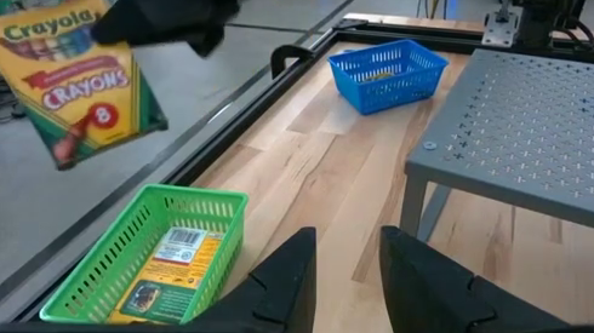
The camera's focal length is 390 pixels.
3D dist the wooden table at <335, 181> to the grey perforated slab at <578, 132>: 25.3 cm
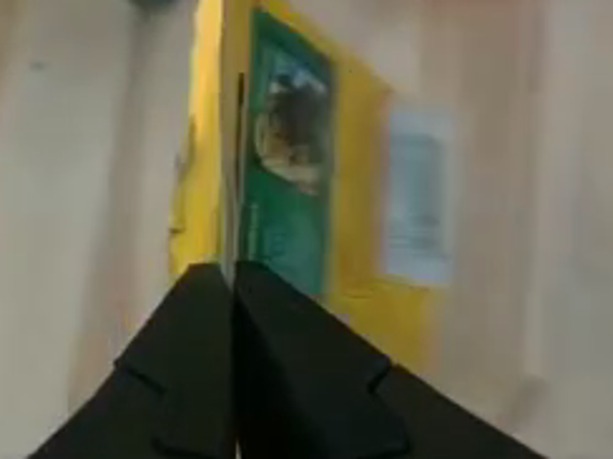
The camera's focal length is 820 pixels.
3D dist the spot at <315, 369> to the spot at <23, 277>: 19.1 cm
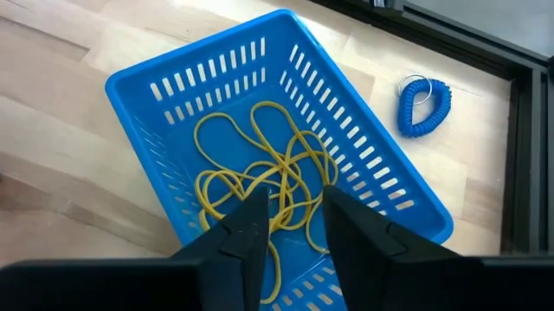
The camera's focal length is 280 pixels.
3D dist the blue coil at <422, 109> to the spot at <28, 202>: 27.9 cm
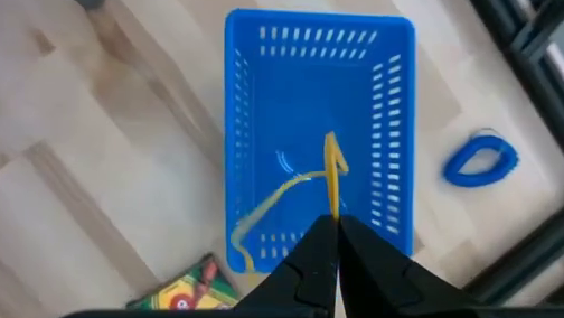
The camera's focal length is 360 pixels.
3D dist the spot at <278, 15> to the crayon box at <182, 293>: 19.6 cm
